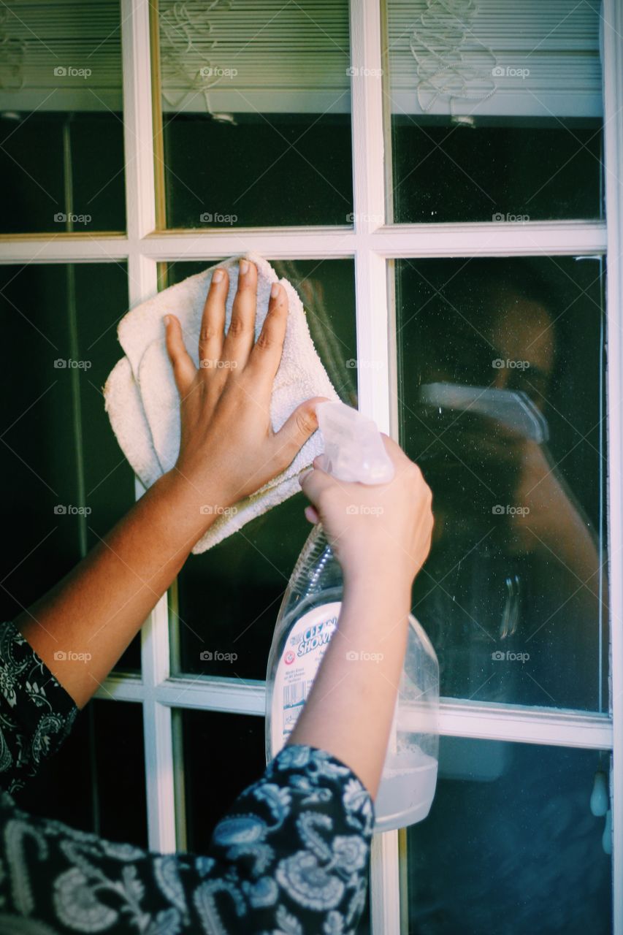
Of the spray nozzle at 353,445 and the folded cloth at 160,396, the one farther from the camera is the folded cloth.
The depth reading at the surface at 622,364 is 711 mm.
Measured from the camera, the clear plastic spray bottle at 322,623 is 737 mm away.
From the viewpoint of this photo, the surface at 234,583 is 831 mm away.
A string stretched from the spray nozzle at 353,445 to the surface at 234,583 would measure 204 mm.
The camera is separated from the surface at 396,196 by 761 mm.
